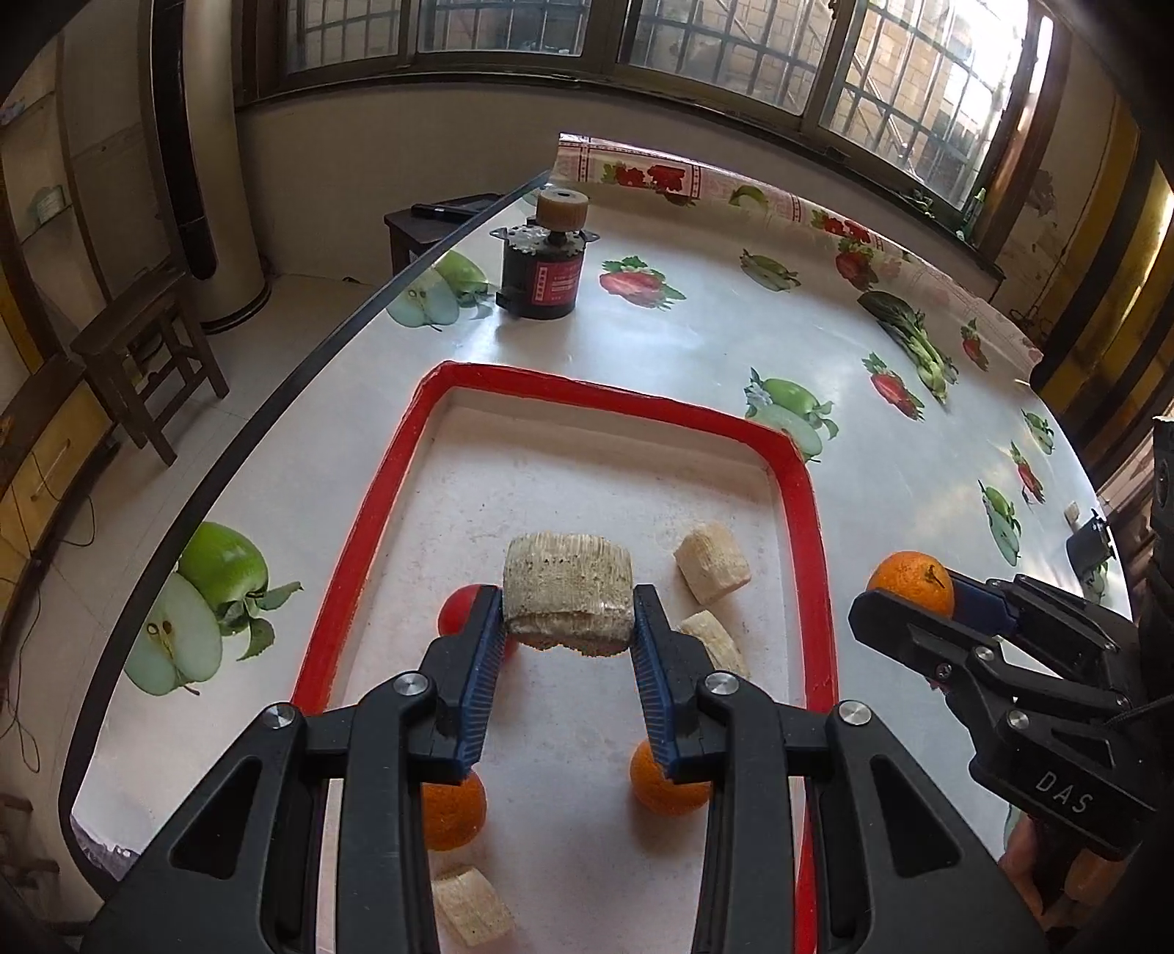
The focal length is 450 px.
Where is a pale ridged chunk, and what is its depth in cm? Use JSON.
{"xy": [569, 584], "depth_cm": 10.6}
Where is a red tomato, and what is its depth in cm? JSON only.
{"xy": [454, 604], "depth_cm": 15.9}
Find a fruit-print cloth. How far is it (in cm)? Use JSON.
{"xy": [585, 160], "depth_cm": 40.2}
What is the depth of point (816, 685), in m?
0.163
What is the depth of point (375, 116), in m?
1.034
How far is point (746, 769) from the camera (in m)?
0.057
